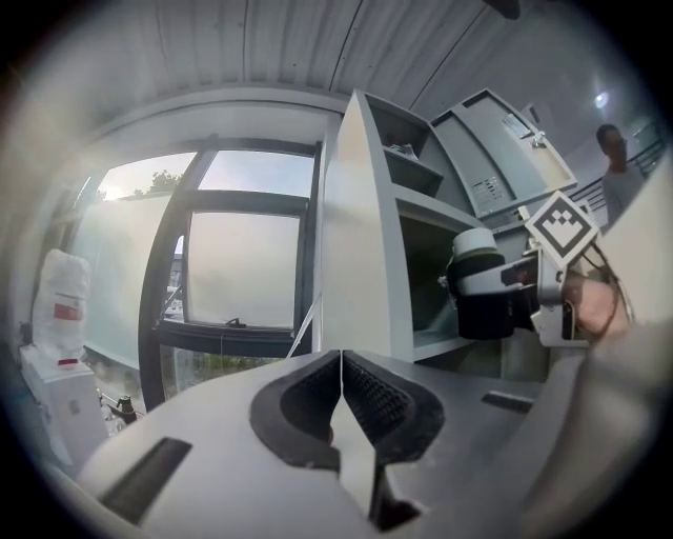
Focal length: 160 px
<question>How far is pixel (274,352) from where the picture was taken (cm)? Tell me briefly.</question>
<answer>Estimated at 70.7 cm.</answer>
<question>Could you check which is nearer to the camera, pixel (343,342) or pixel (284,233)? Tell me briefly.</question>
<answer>Pixel (343,342), I think.</answer>
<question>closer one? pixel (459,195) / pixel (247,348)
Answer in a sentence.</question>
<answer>Pixel (459,195) is nearer.</answer>
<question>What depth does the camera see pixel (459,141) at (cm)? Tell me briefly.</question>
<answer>Looks like 32.0 cm.</answer>
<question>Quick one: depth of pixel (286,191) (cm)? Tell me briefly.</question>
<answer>Somewhere near 105.1 cm.</answer>
